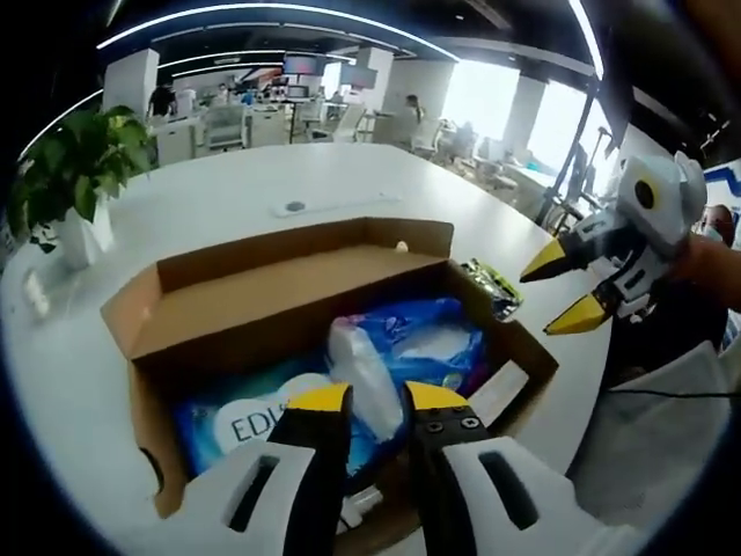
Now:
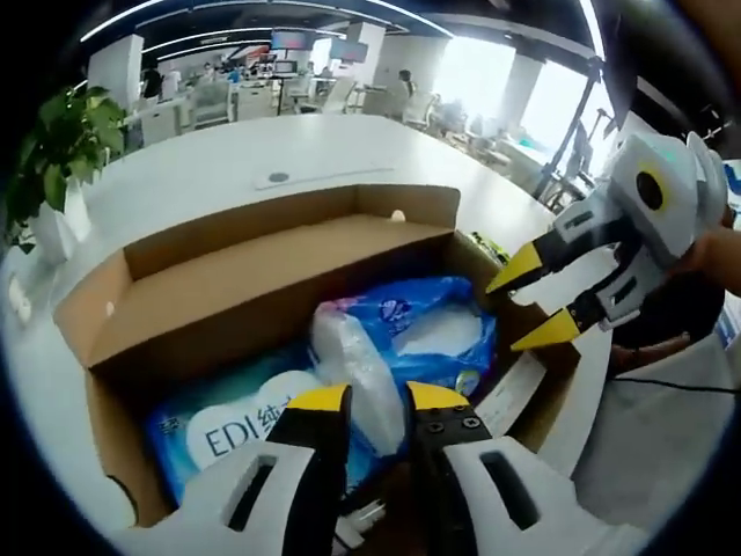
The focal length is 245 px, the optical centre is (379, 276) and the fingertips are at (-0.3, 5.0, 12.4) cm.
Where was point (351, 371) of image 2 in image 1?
[358, 373]
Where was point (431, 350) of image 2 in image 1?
[423, 355]
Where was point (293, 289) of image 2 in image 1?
[314, 305]
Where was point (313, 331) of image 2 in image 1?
[328, 340]
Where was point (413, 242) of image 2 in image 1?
[414, 269]
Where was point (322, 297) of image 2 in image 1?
[336, 313]
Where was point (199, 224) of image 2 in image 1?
[227, 248]
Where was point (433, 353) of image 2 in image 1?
[424, 358]
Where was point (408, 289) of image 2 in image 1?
[407, 307]
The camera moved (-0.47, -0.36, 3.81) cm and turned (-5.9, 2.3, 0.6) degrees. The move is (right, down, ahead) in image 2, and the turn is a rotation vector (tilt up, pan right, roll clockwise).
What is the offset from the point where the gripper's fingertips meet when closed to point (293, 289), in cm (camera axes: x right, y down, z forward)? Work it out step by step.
Match in image 1: (314, 305)
Lens distortion: too large to triangulate
Depth: about 13.0 cm
Right of the camera: about -4.8 cm
Down from the camera: about 0.7 cm
Offset = (right, down, depth) - fingertips = (-4.8, 0.7, 13.0) - (-0.3, 5.0, 12.4) = (-4.5, -4.3, 0.6) cm
Between the fingers? no
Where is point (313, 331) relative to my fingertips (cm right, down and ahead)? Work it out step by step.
Match in image 1: (328, 340)
Lens distortion: small
Without the rotation = (328, 340) rotated by (5.9, -2.3, -0.6) degrees = (319, 315)
Disparity in y = 315 - 331 = -16 px
Pixels from centre = 315 - 276 = 39 px
Depth = (focal length * move down - pixels from centre * move ahead) / disparity = (245 * (-0.36) - 39 * 3.81) / (-16) = (-88.2 - 148.59) / (-16) = -236.79 / (-16) = 14.8 cm
Right of the camera: about -4.2 cm
Down from the camera: about 3.5 cm
Offset = (right, down, depth) - fingertips = (-4.2, 3.5, 14.8) - (-0.3, 5.0, 12.4) = (-3.9, -1.5, 2.4) cm
Between the fingers? no
